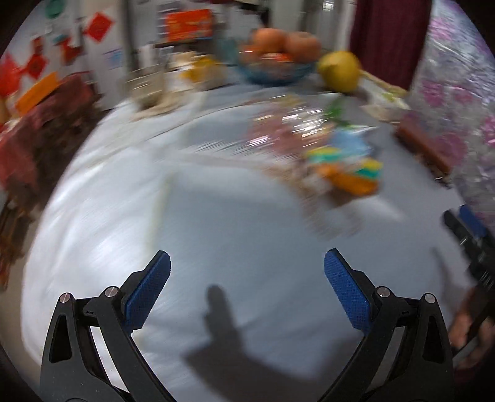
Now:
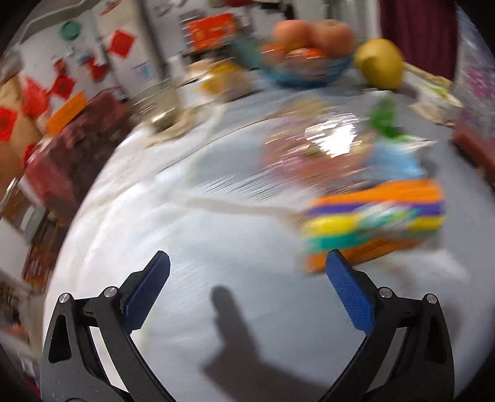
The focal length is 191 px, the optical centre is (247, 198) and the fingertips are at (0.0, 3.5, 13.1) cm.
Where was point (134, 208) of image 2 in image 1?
[128, 165]
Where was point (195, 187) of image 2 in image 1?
[187, 148]
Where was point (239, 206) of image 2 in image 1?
[225, 160]
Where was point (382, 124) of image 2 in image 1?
[335, 117]
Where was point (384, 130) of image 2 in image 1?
[340, 121]
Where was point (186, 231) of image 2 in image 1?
[180, 178]
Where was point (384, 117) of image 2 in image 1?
[334, 109]
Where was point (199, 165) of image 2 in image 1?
[188, 133]
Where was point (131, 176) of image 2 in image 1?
[123, 141]
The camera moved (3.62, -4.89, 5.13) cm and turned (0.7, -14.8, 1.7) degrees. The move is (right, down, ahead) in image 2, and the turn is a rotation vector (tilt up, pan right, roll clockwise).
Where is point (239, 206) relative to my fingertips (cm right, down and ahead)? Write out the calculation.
Same point in image 1: (225, 160)
Lens distortion: small
Without the rotation = (225, 160) rotated by (-0.7, 14.8, -1.7) degrees = (274, 162)
Shift in y = 162 − 206 = -44 px
Pixels from centre = 162 − 198 = -36 px
Depth = (focal length × move down − pixels from centre × move ahead) ÷ shift = (191 × (-4.89) − (-36) × 5.13) ÷ (-44) = (-933.99 − (-184.68)) ÷ (-44) = -749.31 ÷ (-44) = 17.0 cm
Right of the camera = (x − centre x) × depth ÷ focal length = (239 − 247) × 17.0 ÷ 191 = -0.7 cm
Down from the camera = (y − centre y) × depth ÷ focal length = (206 − 198) × 17.0 ÷ 191 = 0.7 cm
From the fingertips = (right, down, depth) − fingertips = (-0.7, 0.7, 17.0) − (0.0, 3.5, 13.1) = (-0.7, -2.8, 3.9) cm
If I closed now, would that point be between the fingertips? no
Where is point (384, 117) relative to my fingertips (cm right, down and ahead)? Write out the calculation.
Same point in image 1: (334, 109)
Lens distortion: noticeable, but triangulation still works here
Without the rotation = (334, 109) rotated by (-0.7, 14.8, -1.7) degrees = (399, 93)
Shift in y = 93 − 117 = -24 px
Pixels from centre = 93 − 198 = -105 px
Depth = (focal length × move down − pixels from centre × move ahead) ÷ shift = (191 × (-4.89) − (-105) × 5.13) ÷ (-24) = (-933.99 − (-538.65)) ÷ (-24) = -395.34 ÷ (-24) = 16.5 cm
Right of the camera ≈ 16.0 cm
Down from the camera ≈ -9.4 cm
From the fingertips = (right, down, depth) − fingertips = (16.0, -9.4, 16.5) − (0.0, 3.5, 13.1) = (16.0, -12.9, 3.4) cm
If I closed now, would that point be between the fingertips? no
